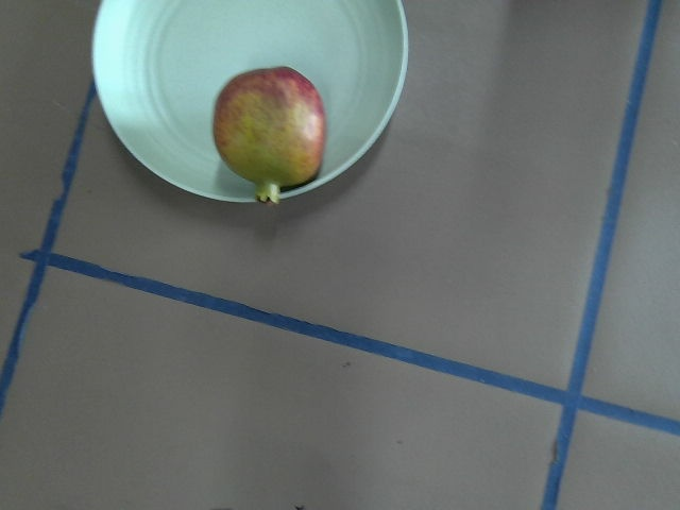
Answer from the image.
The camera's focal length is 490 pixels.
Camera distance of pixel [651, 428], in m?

0.344 metres

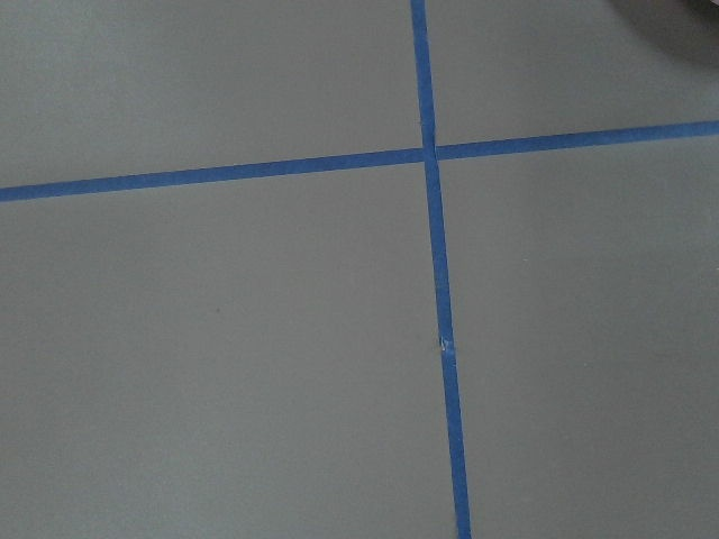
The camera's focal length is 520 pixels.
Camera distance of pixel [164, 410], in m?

0.377 metres

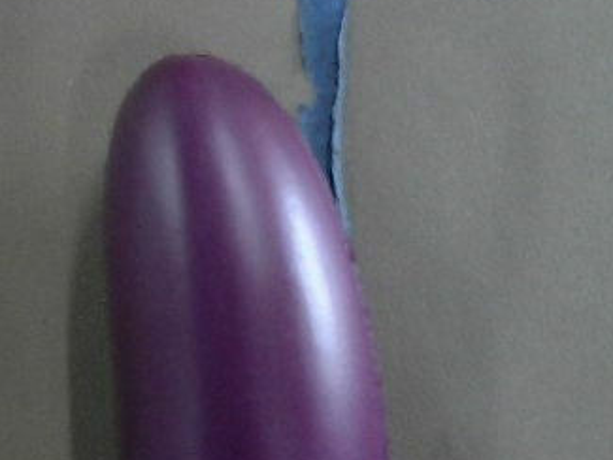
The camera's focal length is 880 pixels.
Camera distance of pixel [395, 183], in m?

0.167 metres

